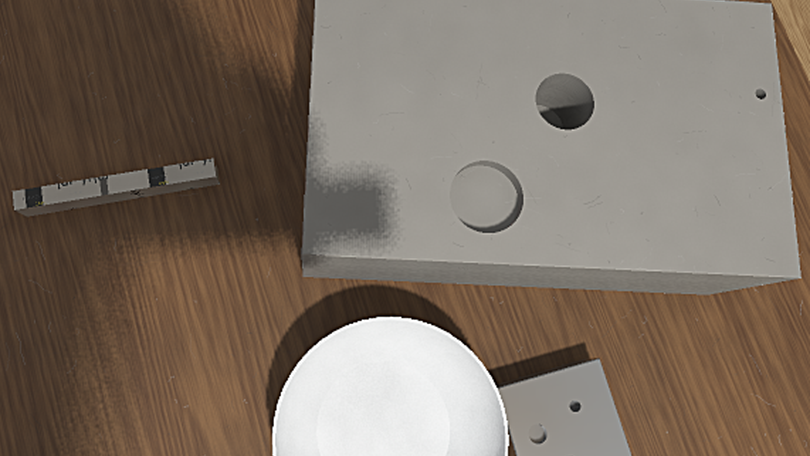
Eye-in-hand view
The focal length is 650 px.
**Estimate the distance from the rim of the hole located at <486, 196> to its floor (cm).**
~0.7 centimetres

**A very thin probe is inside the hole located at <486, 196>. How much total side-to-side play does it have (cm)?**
~3.1 centimetres

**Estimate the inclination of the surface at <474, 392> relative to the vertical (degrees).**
~30 deg

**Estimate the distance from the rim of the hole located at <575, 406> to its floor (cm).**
~0.6 centimetres

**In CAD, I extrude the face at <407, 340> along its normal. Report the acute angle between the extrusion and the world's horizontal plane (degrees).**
~34 deg

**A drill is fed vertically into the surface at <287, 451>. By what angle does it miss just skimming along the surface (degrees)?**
~26 deg

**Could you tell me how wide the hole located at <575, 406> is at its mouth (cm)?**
~0.5 centimetres

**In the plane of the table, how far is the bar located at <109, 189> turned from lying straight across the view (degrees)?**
~12 deg

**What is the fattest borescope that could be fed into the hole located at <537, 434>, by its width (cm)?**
~0.9 centimetres

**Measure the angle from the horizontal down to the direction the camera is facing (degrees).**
~75 deg

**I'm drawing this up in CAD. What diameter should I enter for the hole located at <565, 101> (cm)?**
~2.6 centimetres

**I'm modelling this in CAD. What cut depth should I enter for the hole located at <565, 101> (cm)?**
~3.4 centimetres

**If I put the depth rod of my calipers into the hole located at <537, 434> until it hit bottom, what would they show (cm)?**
~0.3 centimetres

